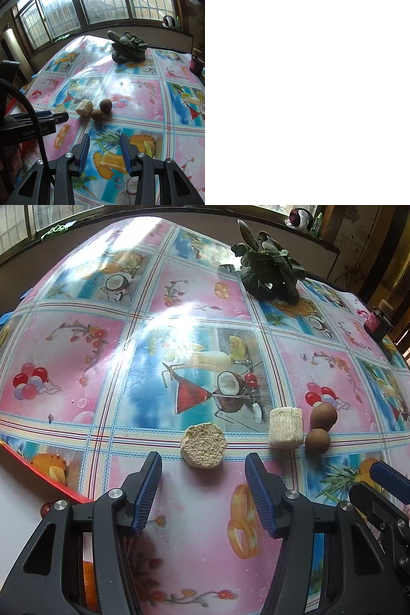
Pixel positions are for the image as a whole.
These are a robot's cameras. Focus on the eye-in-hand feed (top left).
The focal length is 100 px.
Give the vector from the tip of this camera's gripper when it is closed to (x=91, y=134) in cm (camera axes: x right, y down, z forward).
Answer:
(-2.1, 0.7, 3.6)

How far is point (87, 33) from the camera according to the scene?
992 millimetres

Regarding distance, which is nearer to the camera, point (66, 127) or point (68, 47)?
point (66, 127)

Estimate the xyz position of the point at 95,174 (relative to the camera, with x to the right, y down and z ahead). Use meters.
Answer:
(-0.011, 0.105, 0.114)

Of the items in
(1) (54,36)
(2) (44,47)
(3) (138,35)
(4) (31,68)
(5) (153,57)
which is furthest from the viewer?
(4) (31,68)

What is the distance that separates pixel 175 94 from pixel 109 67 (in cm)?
21.9

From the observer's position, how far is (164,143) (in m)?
0.120

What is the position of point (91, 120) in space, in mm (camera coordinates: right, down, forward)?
(-21, 34, 182)

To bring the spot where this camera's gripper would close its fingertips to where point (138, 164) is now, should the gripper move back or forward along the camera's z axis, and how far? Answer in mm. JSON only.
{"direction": "back", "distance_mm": 61}

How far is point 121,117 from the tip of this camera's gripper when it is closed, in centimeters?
6.2

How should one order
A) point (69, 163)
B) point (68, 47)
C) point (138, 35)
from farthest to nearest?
1. point (138, 35)
2. point (68, 47)
3. point (69, 163)

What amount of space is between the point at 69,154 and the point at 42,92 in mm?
308

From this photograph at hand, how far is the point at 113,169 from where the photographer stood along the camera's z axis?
0.115m

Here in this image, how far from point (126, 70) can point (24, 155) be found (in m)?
0.361

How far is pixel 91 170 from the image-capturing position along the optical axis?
119 millimetres

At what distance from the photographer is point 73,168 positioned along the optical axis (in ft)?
0.200

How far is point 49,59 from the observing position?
1.393 m

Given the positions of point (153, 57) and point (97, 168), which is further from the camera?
point (153, 57)

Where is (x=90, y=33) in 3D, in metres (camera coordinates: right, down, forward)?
(-0.152, -0.878, 0.988)

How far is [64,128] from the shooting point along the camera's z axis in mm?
182

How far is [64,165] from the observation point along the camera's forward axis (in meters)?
0.059

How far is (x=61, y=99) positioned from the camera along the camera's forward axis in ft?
0.828

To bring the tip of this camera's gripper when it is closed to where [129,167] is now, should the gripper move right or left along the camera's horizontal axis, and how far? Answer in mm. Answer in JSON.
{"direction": "right", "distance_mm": 20}

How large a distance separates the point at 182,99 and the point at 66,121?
0.255 metres

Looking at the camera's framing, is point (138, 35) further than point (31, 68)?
No

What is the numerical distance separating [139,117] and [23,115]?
219 mm

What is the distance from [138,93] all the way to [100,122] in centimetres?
10.2
